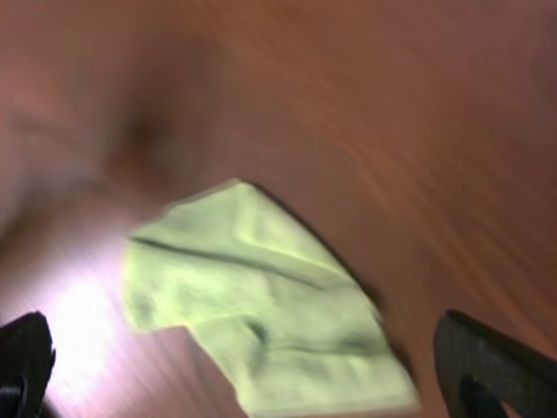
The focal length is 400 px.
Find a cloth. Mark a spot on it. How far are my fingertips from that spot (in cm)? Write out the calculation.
Where the fingertips would meet: at (235, 342), depth ~ 9.5 cm
Cloth: at (233, 277), depth ~ 37.3 cm
Forward = object depth - fingertip depth = 37.3 - 9.5 = 27.8 cm
Right of the fingertips ~ -0.3 cm
Down from the fingertips ~ 4.1 cm
Total distance = sqrt(forward**2 + right**2 + down**2) = sqrt(27.8**2 + (-0.3)**2 + 4.1**2) = 28.1 cm
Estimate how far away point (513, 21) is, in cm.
40.0
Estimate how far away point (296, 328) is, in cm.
35.0
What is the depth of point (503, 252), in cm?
37.7
